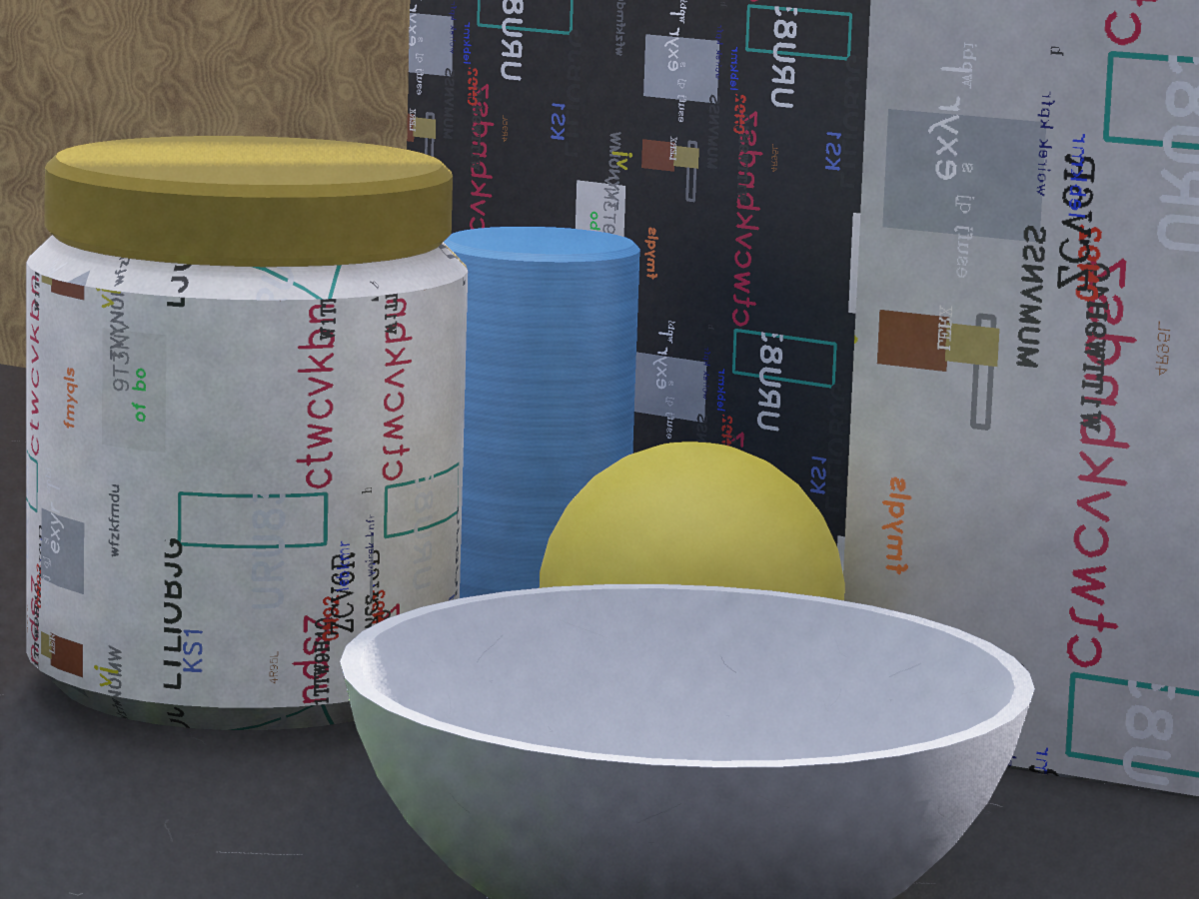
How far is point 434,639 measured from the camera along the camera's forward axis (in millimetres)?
599

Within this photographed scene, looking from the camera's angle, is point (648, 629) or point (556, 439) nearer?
point (648, 629)

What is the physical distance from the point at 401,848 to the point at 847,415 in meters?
0.202

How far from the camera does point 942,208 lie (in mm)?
648

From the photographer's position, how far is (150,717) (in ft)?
2.197

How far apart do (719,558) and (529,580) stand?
0.112m

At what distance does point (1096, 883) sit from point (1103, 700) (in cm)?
5.9

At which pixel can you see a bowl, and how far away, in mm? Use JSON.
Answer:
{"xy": [683, 706], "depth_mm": 617}

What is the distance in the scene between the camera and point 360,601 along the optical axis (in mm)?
666

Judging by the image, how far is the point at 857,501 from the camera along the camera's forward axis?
665mm

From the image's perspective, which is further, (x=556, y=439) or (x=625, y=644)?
(x=556, y=439)

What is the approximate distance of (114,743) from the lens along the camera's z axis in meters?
0.658

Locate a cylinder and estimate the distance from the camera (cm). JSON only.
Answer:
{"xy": [540, 388], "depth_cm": 73.6}

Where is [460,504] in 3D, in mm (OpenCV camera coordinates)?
(-27, 11, 694)

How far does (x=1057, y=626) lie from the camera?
2.138 ft

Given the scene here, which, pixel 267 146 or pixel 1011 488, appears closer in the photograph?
pixel 1011 488

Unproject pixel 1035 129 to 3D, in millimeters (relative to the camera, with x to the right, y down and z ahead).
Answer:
(77, -56, 638)

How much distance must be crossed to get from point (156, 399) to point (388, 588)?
5.6 cm

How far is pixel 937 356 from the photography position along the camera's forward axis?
653 millimetres
